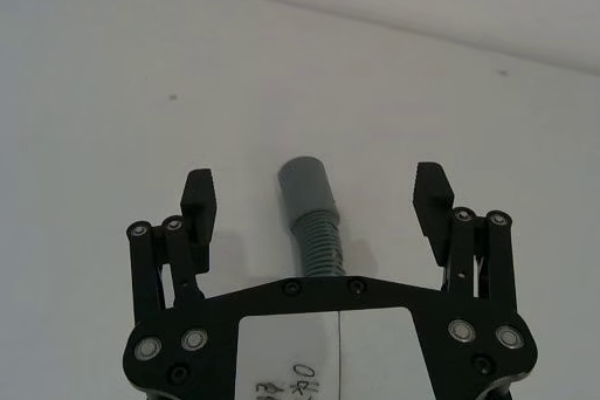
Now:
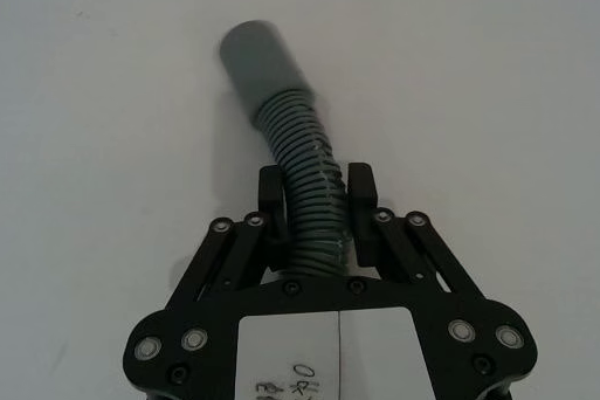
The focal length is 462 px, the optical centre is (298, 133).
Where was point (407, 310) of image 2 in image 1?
on the gripper
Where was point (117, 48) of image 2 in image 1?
[142, 181]
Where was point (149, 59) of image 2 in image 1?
[167, 190]
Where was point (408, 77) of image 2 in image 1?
[359, 212]
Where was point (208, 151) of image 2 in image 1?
[213, 263]
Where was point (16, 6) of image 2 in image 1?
[62, 144]
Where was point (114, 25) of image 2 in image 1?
[140, 163]
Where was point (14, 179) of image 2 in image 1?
[56, 281]
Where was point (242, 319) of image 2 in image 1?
on the gripper
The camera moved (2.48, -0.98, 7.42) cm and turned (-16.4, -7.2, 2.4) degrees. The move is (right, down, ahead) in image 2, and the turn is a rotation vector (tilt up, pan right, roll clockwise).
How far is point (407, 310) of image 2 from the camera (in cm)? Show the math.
Same point in image 1: it moves with the camera, so can't triangulate
Depth ≈ 11.2 cm
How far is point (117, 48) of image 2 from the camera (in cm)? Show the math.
Same point in image 1: (142, 181)
Lens distortion: small
Corrected for the turn = (142, 181) rotated by (16.4, 7.2, -2.4) degrees = (203, 53)
Shift in x = 203 − 117 = 86 px
Pixels from centre = 203 − 298 = -95 px
Depth = (focal length × move right − pixels from centre × move ahead) ÷ shift = (462 × 2.48 − (-95) × 7.42) ÷ 86 = (1145.76 − (-704.9)) ÷ 86 = 1850.66 ÷ 86 = 21.5 cm
